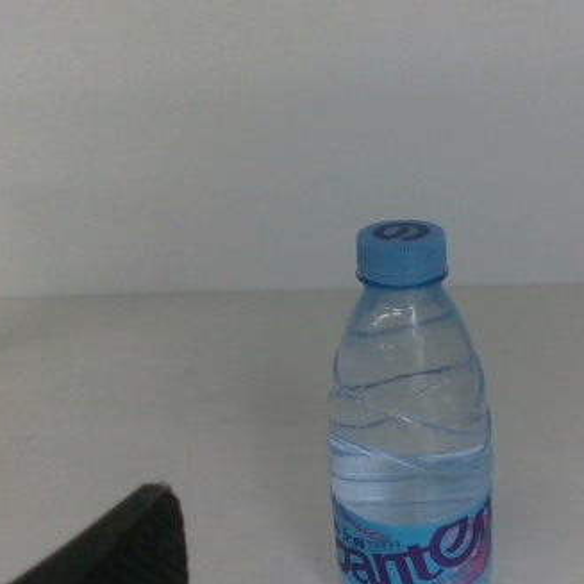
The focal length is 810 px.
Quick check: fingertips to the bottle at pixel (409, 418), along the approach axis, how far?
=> Something like 14.6 cm.
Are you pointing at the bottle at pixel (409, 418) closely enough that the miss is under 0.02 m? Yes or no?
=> No
